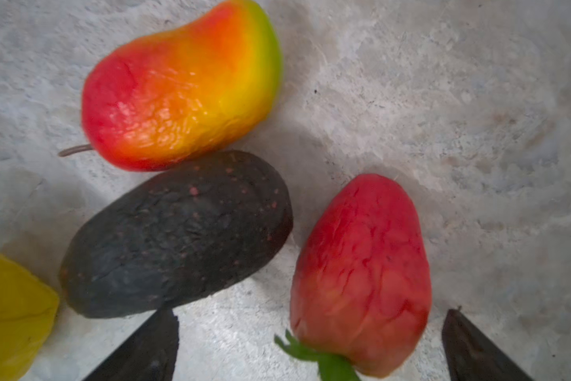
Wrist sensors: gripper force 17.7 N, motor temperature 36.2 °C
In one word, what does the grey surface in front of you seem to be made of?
Concrete
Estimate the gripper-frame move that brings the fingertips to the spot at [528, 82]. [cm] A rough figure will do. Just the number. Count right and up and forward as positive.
+11, +6, +8
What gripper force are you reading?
17.7 N
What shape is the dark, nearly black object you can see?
It is a long oval with rounded ends.
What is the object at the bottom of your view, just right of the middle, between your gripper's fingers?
A fake strawberry
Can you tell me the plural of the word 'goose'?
Geese
